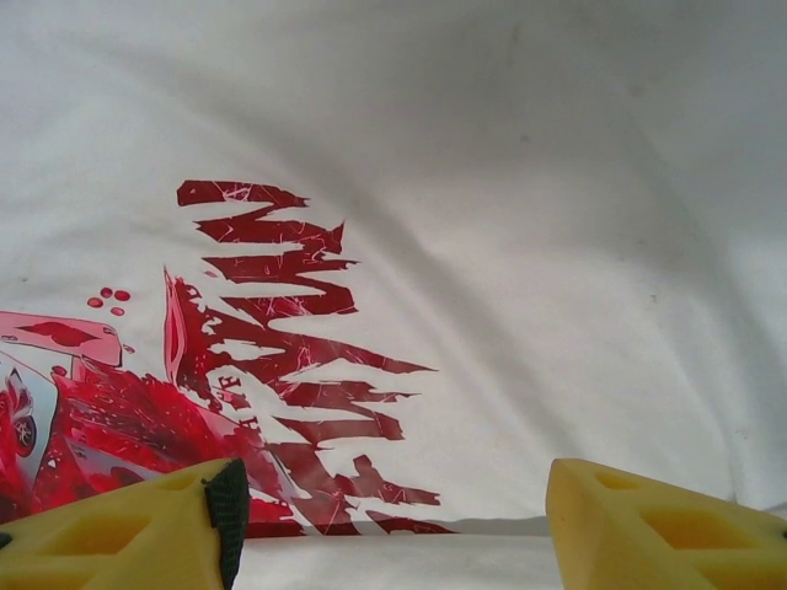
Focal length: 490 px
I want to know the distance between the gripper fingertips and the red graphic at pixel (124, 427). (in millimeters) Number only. 169
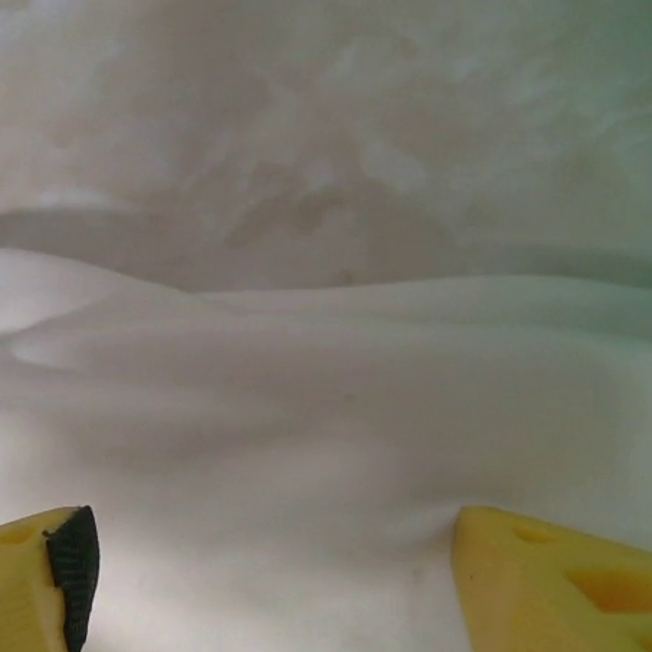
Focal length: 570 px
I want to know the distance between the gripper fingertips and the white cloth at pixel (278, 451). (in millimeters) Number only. 23
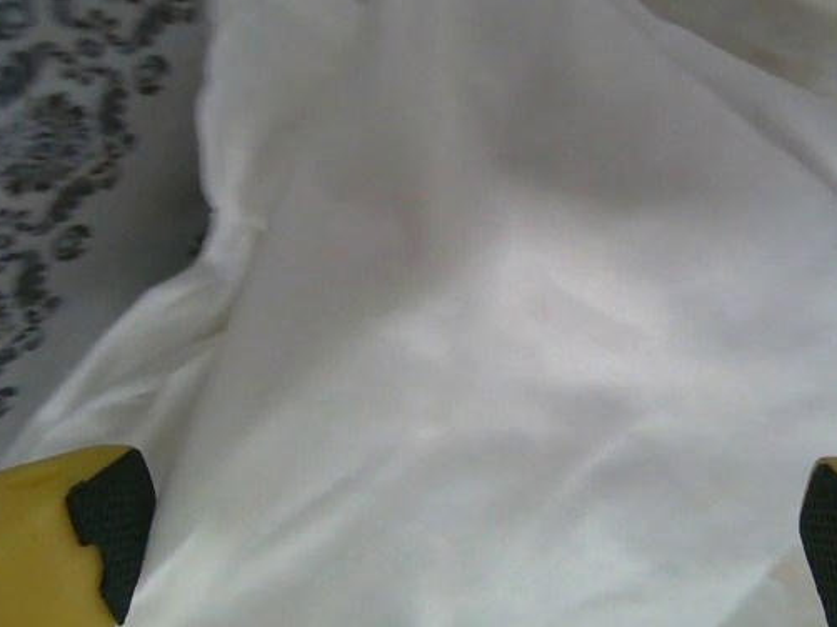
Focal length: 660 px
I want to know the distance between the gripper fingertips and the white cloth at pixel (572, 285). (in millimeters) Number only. 72
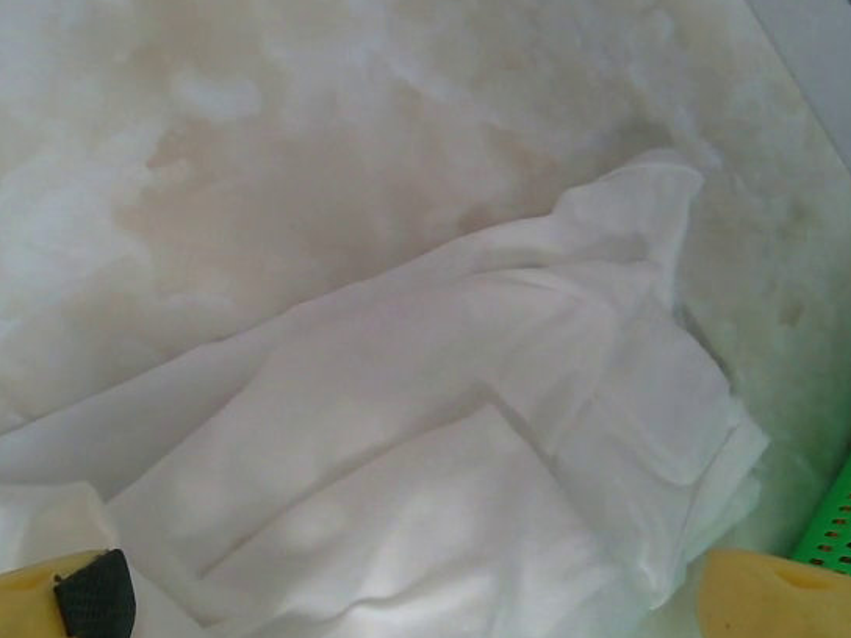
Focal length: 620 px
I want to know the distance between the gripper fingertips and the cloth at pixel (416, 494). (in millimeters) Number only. 106
